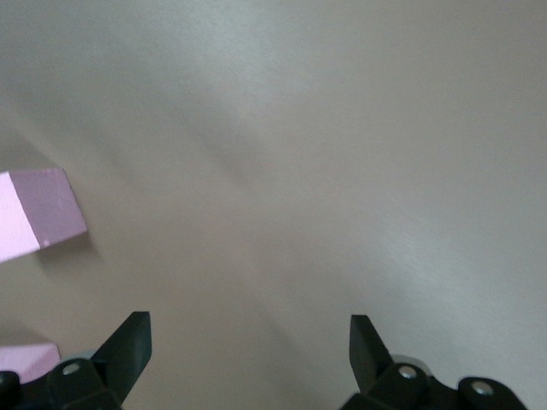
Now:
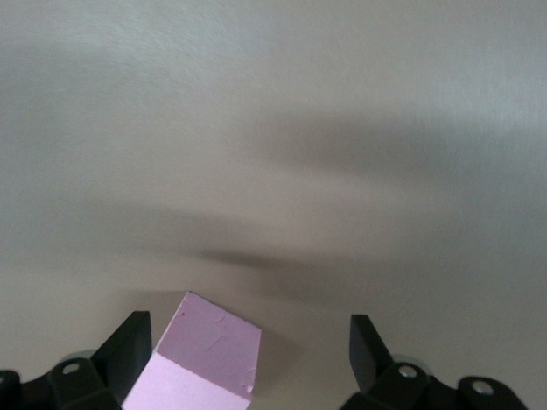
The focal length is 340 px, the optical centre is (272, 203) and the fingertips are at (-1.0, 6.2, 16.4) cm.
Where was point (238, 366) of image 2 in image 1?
[52, 229]
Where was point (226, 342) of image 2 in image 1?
[58, 212]
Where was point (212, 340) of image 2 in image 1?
[50, 203]
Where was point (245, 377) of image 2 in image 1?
[50, 235]
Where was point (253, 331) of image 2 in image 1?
[81, 224]
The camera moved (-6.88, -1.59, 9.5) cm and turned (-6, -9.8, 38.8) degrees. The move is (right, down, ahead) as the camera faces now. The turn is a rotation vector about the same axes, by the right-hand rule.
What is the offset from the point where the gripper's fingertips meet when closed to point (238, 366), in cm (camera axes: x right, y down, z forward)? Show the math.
Same point in image 1: (52, 229)
Lens distortion: small
With the camera's turn undone = (52, 229) rotated by (6, 9.8, -38.8) degrees = (172, 296)
Disparity in y = 296 - 366 = -70 px
Pixels from centre = 296 - 203 = 93 px
Depth = (focal length * move down - pixels from centre * move ahead) / disparity = (340 * (-1.59) - 93 * 9.5) / (-70) = (-540.6 - 883.5) / (-70) = -1424.1 / (-70) = 20.3 cm
Right of the camera = (x - centre x) * depth / focal length = (238 - 272) * 20.3 / 340 = -2.0 cm
Down from the camera = (y - centre y) * depth / focal length = (366 - 203) * 20.3 / 340 = 9.7 cm
From the fingertips = (right, down, depth) - fingertips = (-2.0, 9.7, 20.3) - (-1.0, 6.2, 16.4) = (-1.0, 3.5, 3.9) cm
Would closing now pinch that exact spot? no
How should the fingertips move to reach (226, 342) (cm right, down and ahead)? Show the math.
Same point in image 1: (58, 212)
Lens distortion: small
With the camera's turn undone = (58, 212) rotated by (6, 9.8, -38.8) degrees = (166, 282)
Disparity in x = 166 - 226 = -60 px
Pixels from centre = 166 - 272 = -106 px
Depth = (focal length * move right - pixels from centre * move ahead) / disparity = (340 * (-6.88) - (-106) * 9.5) / (-60) = (-2339.2 - (-1007)) / (-60) = -1332.2 / (-60) = 22.2 cm
Right of the camera = (x - centre x) * depth / focal length = (226 - 272) * 22.2 / 340 = -3.0 cm
Down from the camera = (y - centre y) * depth / focal length = (342 - 203) * 22.2 / 340 = 9.1 cm
From the fingertips = (right, down, depth) - fingertips = (-3.0, 9.1, 22.2) - (-1.0, 6.2, 16.4) = (-2.0, 2.9, 5.8) cm
Would closing now pinch that exact spot? no
